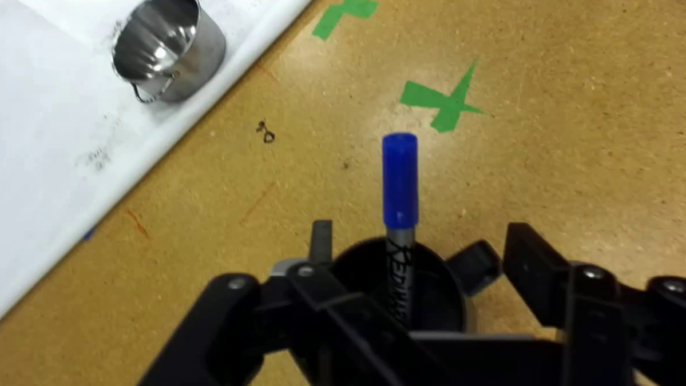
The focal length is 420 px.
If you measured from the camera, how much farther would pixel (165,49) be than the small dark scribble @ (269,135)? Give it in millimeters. 82
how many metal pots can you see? There is one metal pot.
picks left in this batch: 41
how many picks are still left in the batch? There are 41 picks left in the batch.
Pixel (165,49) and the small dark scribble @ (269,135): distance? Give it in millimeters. 196
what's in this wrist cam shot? A black gripper is over a tan tabletop at a dark round container with a blue-capped marker standing in it, with green tape on the table and a small metal pot on a white surface at the upper left.
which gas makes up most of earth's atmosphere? Nitrogen makes up most of Earth's atmosphere.
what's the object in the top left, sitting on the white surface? It's a small shiny metal pot with a handle.
